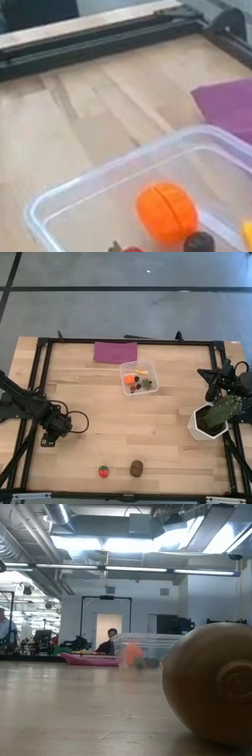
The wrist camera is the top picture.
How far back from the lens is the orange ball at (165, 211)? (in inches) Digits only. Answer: 16.5
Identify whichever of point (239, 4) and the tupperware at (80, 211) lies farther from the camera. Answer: point (239, 4)
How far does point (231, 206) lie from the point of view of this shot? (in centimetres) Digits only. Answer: 46.6
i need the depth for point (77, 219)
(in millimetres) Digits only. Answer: 425
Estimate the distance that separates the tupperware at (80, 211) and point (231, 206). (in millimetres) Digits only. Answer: 129
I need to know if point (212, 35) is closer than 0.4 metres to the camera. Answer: no
